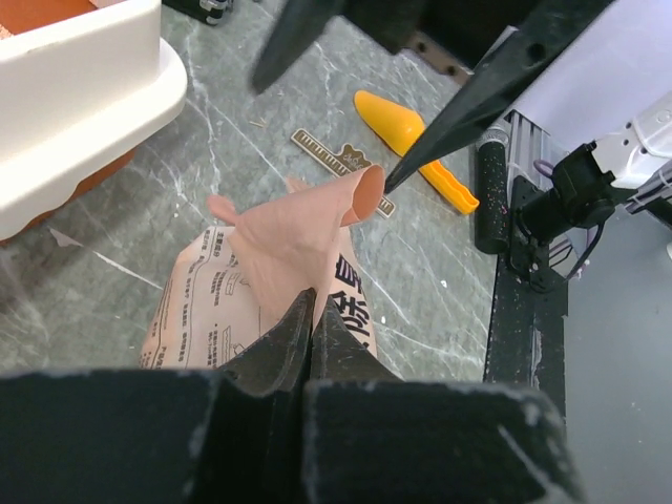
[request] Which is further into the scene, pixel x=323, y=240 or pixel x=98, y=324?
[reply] pixel x=98, y=324
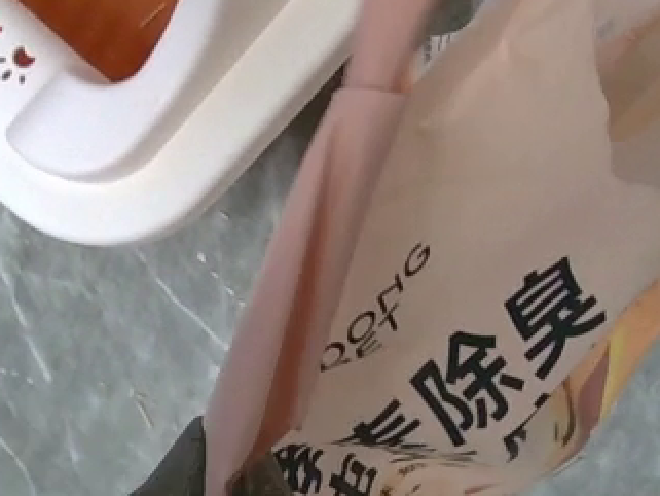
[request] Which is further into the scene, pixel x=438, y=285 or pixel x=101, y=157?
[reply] pixel x=101, y=157
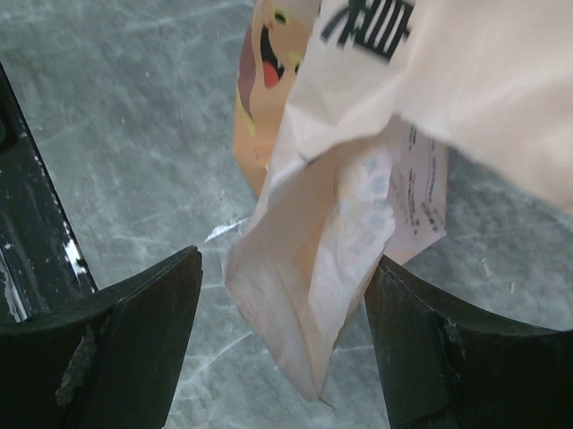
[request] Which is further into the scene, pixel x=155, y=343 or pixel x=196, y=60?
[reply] pixel x=196, y=60
